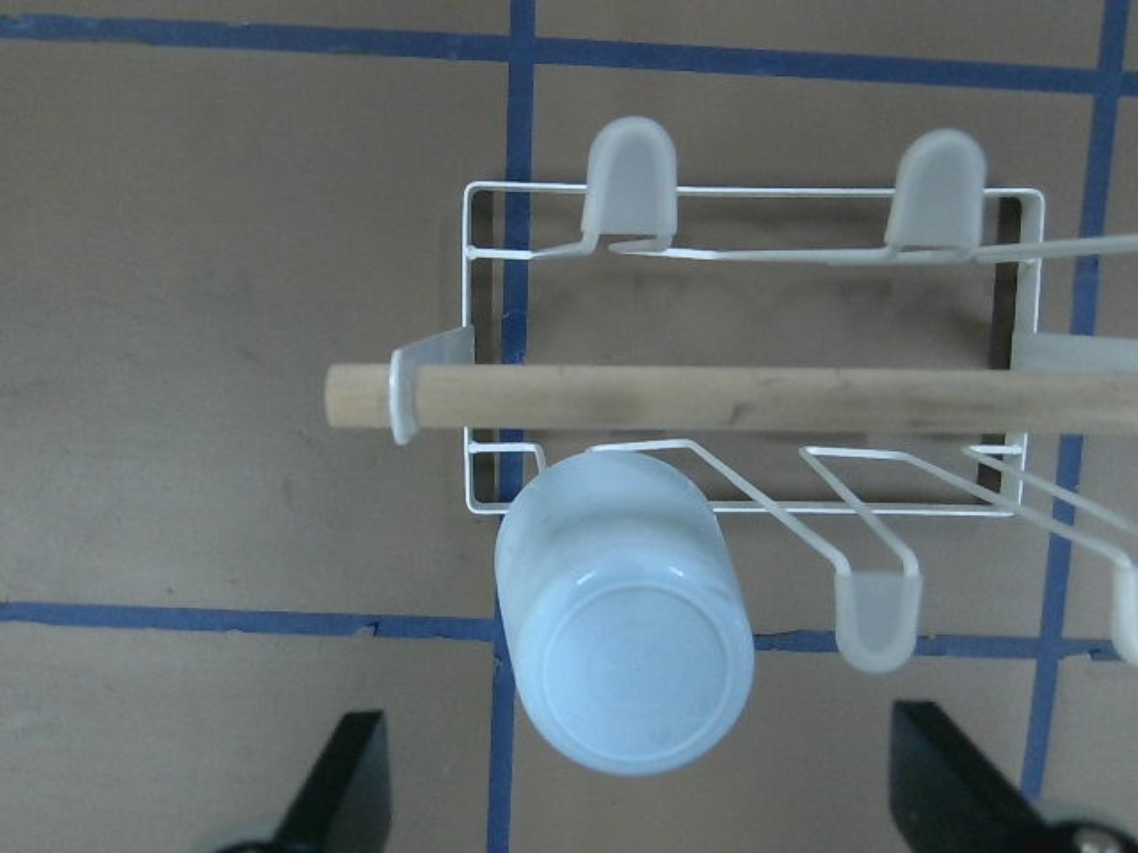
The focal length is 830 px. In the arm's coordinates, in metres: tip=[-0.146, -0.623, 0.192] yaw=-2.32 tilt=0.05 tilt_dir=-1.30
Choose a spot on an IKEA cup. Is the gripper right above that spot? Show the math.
IKEA cup: pixel (621, 651)
Where the gripper would land: (620, 666)
Offset right in the picture: about 0.000 m
Offset up in the picture: about 0.003 m
Picture right, in the arm's axes = (cos(yaw), sin(yaw)) = (cos(-2.32), sin(-2.32)) = (-0.681, -0.732)
Picture up, in the arm's axes = (-sin(yaw), cos(yaw)) = (0.732, -0.681)
Move = offset right * picture right + offset up * picture up = 0.000 * (-0.681, -0.732) + 0.003 * (0.732, -0.681) = (0.002, -0.002) m
New position = tip + move = (-0.146, -0.623) + (0.002, -0.002) = (-0.144, -0.625) m
Length of the move = sqrt(0.002^2 + (-0.002)^2) = 0.003 m
Lined up (within 0.02 m)? 0.003 < 0.02, so yes
